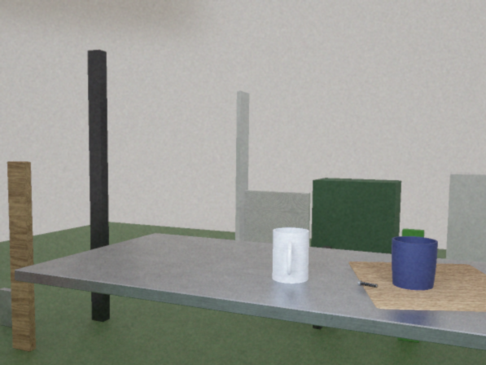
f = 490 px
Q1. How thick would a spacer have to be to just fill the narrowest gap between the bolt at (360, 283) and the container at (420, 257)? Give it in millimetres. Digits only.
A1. 47

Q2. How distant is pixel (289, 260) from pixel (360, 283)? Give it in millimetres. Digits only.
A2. 163

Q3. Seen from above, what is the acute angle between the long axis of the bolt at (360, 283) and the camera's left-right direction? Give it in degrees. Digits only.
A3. 37

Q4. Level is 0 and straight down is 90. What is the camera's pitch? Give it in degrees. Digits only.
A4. 4

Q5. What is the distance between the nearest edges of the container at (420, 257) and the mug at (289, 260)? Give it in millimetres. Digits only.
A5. 182

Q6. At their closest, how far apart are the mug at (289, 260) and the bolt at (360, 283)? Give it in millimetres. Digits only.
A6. 115

